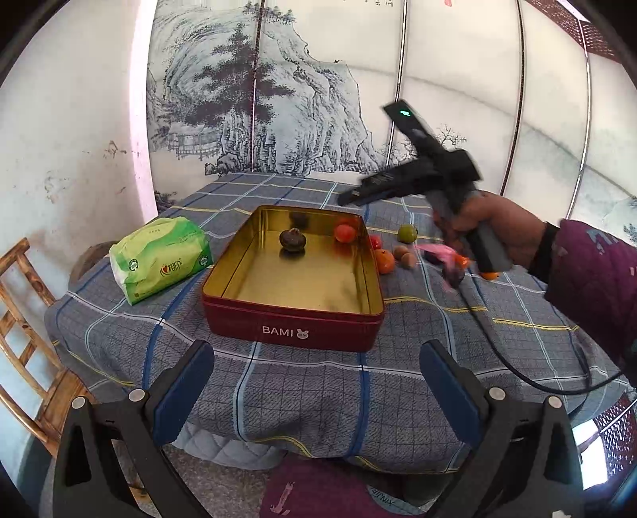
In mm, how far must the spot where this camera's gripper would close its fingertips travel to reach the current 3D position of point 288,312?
79

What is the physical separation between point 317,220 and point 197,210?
0.28 m

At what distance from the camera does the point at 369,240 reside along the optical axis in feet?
1.07

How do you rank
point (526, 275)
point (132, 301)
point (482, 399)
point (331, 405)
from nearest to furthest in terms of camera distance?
point (482, 399), point (331, 405), point (132, 301), point (526, 275)

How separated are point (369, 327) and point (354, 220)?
0.23m

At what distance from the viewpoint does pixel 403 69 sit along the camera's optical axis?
0.59 metres

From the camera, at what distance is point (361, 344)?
22.5 centimetres

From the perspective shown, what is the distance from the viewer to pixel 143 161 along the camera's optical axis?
80.7 cm

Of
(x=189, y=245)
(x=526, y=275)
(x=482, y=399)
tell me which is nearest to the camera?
(x=482, y=399)

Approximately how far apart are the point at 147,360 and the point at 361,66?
93.7 centimetres

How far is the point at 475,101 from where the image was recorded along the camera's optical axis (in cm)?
59.1

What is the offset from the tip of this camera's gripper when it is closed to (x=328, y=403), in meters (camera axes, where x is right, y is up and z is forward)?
(0.010, -0.074, 0.050)

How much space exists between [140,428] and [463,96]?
1.04 meters

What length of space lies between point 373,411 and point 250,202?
0.51m

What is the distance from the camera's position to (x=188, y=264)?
287mm

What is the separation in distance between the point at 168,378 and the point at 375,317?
0.17m

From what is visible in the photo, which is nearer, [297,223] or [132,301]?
[132,301]

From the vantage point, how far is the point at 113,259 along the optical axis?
241 millimetres

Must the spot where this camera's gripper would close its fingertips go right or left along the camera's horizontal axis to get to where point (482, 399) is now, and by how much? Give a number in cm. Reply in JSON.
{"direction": "right", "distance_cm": 5.4}

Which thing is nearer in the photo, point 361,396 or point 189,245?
point 361,396

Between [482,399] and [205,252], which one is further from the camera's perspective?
[205,252]

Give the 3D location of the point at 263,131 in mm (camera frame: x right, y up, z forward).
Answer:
(-190, 497, 761)

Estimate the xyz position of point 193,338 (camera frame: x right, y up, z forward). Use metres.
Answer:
(-0.122, -0.067, 0.215)

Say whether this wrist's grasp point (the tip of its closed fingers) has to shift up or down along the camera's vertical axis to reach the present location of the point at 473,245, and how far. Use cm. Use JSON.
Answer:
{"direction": "up", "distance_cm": 6.0}

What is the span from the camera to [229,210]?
1.627 feet

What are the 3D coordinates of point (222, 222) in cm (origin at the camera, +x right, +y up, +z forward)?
(-18.4, 9.5, 44.6)

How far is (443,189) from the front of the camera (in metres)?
0.21
